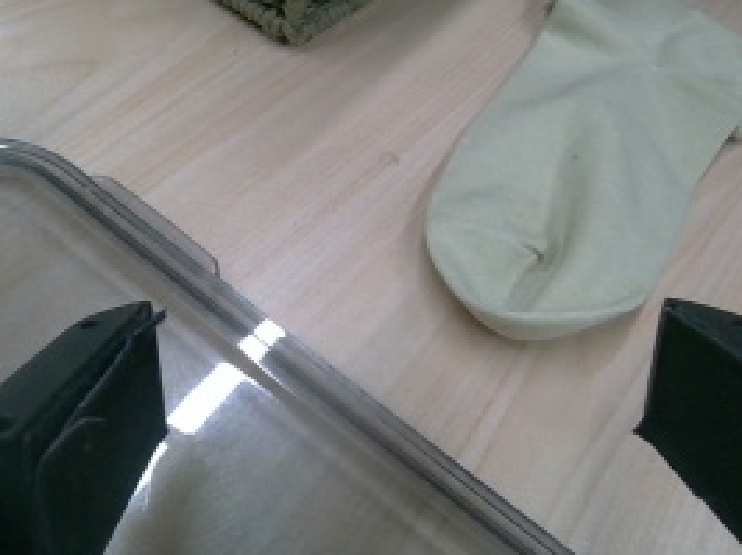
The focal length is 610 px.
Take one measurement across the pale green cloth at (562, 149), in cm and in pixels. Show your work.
True size: about 7.3 cm
Edge pixels: (488, 105), (681, 222)
Size in pixels = sqrt((681 - 488)^2 + (222 - 105)^2) = 226 px
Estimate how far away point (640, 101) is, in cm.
22.0
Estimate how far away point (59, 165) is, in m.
0.156
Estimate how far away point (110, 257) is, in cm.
14.7
